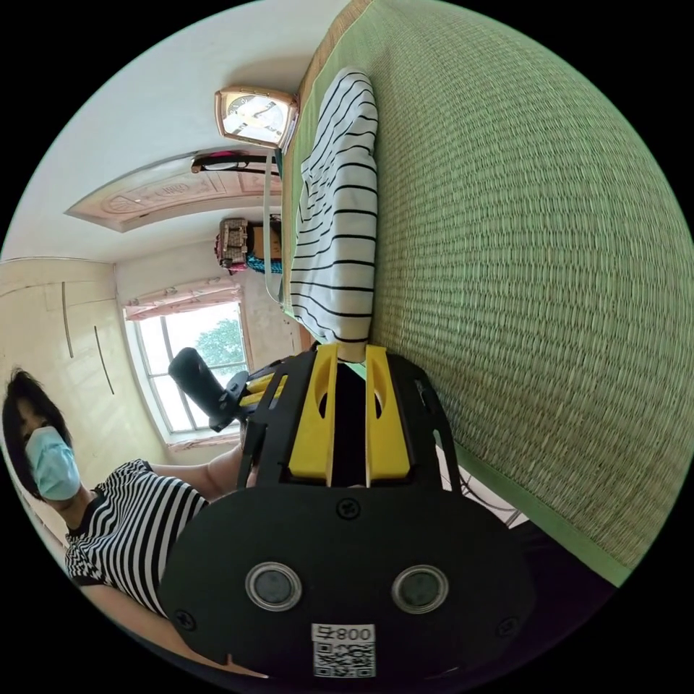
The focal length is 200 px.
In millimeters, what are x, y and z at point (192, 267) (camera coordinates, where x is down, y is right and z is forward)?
(-1219, -2180, 2216)

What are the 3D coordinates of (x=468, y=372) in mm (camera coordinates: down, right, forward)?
(12, 78, 117)

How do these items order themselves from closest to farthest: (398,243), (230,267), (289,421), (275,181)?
(289,421)
(398,243)
(275,181)
(230,267)

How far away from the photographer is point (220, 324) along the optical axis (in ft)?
9.125

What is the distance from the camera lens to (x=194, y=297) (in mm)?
2368

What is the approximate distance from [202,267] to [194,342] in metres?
1.178

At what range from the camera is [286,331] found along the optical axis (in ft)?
10.365

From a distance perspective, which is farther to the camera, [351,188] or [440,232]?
[351,188]

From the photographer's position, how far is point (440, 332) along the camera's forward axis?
13.8cm

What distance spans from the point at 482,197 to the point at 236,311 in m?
3.314

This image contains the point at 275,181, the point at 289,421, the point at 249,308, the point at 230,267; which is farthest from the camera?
the point at 249,308

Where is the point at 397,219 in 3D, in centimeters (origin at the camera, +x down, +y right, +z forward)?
(-13.0, 4.9, 16.6)

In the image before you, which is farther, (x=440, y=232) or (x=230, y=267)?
(x=230, y=267)

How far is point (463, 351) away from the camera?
12.0cm

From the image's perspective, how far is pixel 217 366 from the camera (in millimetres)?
2999

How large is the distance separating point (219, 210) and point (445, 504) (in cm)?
244.9

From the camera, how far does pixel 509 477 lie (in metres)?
0.084

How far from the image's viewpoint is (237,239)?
1.847 m

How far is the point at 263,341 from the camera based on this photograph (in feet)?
10.108

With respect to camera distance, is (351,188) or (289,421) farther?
(351,188)

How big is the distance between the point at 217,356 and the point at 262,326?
956mm

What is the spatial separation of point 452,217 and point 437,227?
0.62 inches

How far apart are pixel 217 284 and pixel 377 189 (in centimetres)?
303.0
